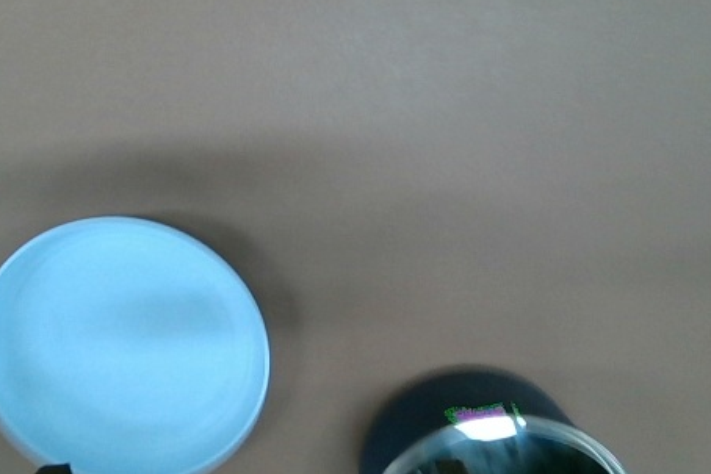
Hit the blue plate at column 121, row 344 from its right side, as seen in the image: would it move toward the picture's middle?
no
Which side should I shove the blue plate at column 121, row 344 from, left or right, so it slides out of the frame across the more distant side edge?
left
